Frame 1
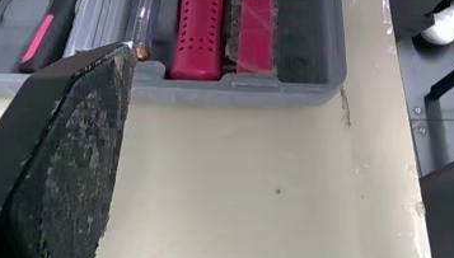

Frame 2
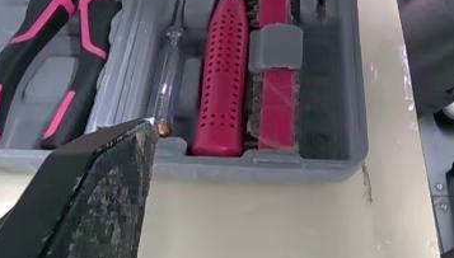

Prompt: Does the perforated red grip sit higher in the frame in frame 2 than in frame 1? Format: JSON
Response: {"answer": "no"}

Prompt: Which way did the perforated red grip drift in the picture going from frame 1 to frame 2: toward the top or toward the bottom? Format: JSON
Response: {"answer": "toward the bottom"}

